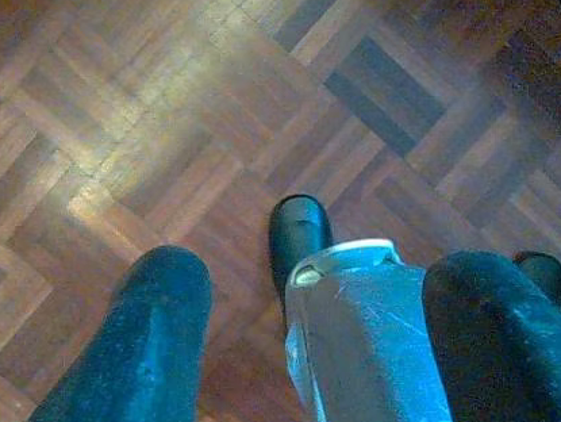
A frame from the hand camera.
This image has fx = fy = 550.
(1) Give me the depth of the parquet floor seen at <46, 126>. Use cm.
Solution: Its depth is about 62.6 centimetres.
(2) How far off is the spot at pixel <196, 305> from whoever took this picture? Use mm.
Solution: It's roughly 85 millimetres from the lens.
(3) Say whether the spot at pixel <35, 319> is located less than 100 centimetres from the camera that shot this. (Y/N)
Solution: Y
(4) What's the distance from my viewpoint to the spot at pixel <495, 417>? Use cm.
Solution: Close to 7.1 centimetres.
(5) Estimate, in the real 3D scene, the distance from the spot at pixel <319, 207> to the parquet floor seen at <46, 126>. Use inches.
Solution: About 12.8 inches.
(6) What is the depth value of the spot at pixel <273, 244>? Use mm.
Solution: Approximately 620 millimetres.
